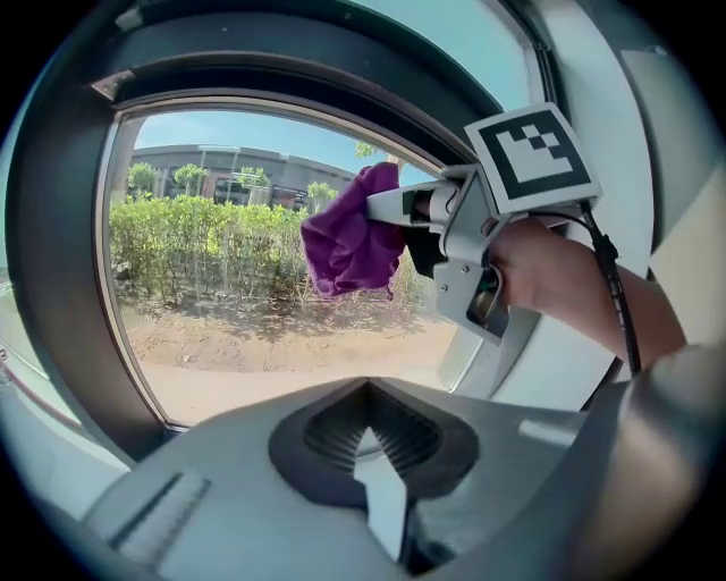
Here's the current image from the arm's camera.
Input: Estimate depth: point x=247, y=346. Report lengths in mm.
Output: 757mm.
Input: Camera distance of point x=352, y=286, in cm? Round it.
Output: 19cm.
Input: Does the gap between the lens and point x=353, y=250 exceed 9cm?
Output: Yes.
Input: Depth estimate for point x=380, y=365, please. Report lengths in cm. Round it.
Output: 86cm.
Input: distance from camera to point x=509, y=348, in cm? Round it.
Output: 40cm.
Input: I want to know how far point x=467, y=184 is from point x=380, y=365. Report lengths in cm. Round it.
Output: 90cm.
